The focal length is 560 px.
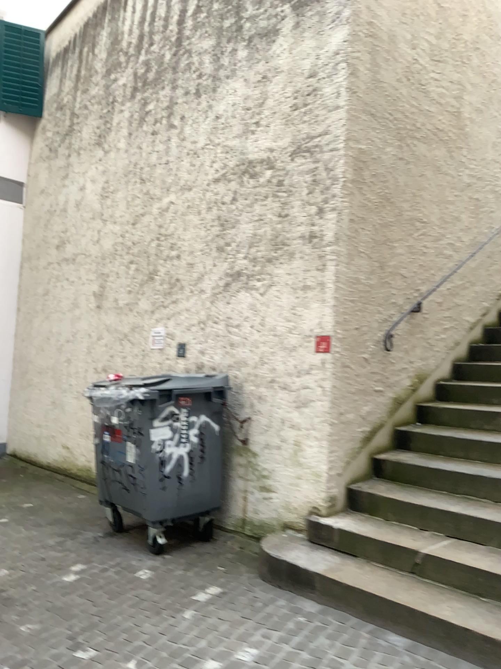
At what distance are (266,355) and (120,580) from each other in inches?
75.0

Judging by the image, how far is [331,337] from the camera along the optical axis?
3984mm

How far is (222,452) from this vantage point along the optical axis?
4641mm

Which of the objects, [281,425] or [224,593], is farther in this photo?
[281,425]

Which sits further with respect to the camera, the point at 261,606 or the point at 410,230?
the point at 410,230

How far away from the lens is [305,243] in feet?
13.9

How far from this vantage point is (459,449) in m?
4.14

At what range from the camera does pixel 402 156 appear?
454cm

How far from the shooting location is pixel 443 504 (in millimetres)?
3516

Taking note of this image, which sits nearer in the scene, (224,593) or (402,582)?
(402,582)

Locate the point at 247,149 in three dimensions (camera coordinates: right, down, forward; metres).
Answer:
(-0.03, -1.60, 4.88)

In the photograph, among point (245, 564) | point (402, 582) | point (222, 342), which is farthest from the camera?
point (222, 342)

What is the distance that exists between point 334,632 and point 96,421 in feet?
8.71

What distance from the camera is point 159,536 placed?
13.8 feet

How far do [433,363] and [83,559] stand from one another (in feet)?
10.7

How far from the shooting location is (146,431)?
412 centimetres

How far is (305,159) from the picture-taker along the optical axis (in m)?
4.31

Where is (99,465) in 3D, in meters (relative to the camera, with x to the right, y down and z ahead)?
(-1.29, 1.12, 4.73)

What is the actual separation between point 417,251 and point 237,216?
5.12 ft

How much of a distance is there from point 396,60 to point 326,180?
129 centimetres

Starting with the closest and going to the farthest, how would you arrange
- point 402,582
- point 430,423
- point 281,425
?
point 402,582 → point 281,425 → point 430,423

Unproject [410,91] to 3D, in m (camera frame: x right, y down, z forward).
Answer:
(1.29, -1.97, 4.59)

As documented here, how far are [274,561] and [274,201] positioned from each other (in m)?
2.71
